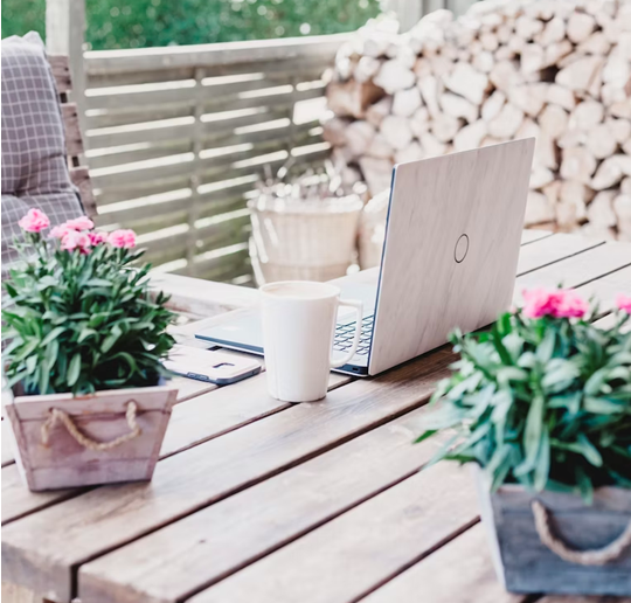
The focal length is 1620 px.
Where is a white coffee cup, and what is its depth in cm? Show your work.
Location: (303, 337)
Edge pixels: (297, 401), (307, 281)
Size in pixels = √((307 - 297)² + (401 - 281)²) = 120 px
Real size ≈ 11.7 cm
Distance from the camera = focal length · real size / size in pixels = 1620 · 11.7 / 120 = 157.9 cm
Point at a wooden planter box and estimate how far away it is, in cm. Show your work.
Location: (89, 436)
Edge pixels: (14, 448), (166, 424)
Size in pixels = √((166 - 14)² + (448 - 424)²) = 154 px
Real size ≈ 13.1 cm
Distance from the camera = focal length · real size / size in pixels = 1620 · 13.1 / 154 = 137.8 cm
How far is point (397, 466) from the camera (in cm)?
145.3
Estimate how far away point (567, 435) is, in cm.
123.9
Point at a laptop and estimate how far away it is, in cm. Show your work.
Location: (428, 260)
Edge pixels: (255, 353), (533, 150)
Size in pixels = √((533 - 255)² + (353 - 150)²) = 344 px
Real size ≈ 36.4 cm
Distance from the camera = focal length · real size / size in pixels = 1620 · 36.4 / 344 = 171.4 cm
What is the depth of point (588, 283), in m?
2.137
